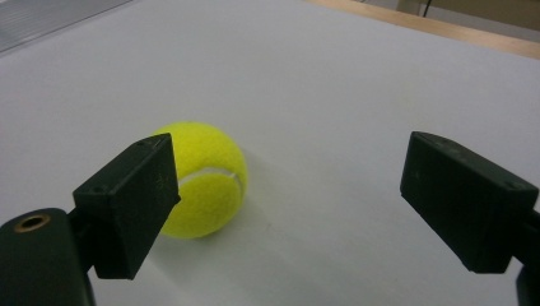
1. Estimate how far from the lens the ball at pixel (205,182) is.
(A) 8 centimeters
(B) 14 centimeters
B
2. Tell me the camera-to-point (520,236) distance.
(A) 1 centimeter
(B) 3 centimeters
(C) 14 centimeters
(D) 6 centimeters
D
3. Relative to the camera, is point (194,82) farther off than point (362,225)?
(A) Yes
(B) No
A
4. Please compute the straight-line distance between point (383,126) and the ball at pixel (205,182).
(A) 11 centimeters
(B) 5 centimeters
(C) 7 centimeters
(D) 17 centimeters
D
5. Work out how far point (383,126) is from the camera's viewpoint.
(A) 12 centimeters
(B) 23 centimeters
B
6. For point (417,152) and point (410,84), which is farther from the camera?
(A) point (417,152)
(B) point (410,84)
B
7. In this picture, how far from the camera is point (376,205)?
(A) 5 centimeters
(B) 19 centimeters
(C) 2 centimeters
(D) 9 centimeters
B
